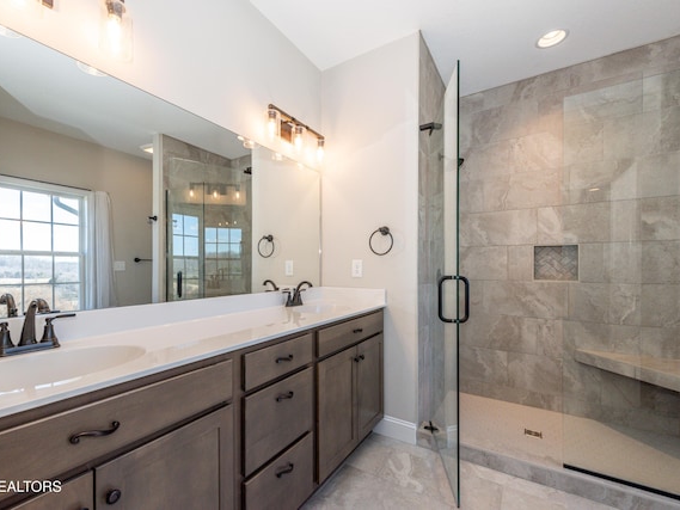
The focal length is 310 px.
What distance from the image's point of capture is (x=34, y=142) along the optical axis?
1.07 m

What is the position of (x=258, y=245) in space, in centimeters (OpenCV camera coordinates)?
(-53, -6, 201)

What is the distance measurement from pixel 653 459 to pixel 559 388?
0.66 metres

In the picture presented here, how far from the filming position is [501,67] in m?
2.41

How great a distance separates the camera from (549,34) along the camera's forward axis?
2.06 m

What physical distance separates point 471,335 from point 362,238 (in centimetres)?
138

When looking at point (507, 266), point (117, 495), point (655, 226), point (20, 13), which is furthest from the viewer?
point (507, 266)

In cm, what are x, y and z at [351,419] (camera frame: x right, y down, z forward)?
(7, 93, 174)

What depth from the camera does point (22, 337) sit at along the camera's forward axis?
0.95 meters

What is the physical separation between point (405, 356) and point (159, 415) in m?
1.57

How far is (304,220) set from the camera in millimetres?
2320

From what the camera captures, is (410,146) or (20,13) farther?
(410,146)

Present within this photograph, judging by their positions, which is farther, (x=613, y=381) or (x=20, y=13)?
(x=613, y=381)

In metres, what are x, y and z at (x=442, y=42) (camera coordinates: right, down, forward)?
(0.71, -1.47, 2.16)

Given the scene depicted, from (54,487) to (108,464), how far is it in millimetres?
100

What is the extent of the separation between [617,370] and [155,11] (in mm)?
3243

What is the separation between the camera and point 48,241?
1.08 meters

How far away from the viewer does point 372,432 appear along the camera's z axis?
2.15 metres

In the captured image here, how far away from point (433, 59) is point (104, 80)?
83.9 inches

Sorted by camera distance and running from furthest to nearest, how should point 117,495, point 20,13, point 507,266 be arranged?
point 507,266 → point 20,13 → point 117,495

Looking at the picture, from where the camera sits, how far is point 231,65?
1734 millimetres

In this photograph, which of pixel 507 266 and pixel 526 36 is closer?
pixel 526 36

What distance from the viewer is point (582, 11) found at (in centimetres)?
188
